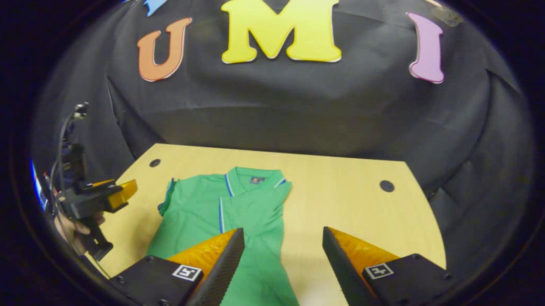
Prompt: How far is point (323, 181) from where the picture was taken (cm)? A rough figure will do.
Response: 47

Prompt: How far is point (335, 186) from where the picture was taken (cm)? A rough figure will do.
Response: 45

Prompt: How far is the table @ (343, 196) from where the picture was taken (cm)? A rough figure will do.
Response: 42

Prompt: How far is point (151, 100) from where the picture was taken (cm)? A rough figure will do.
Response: 56

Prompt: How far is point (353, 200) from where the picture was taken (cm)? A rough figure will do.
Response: 40

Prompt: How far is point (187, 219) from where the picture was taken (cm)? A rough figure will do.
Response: 35

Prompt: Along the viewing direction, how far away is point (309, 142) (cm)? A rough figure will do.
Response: 57

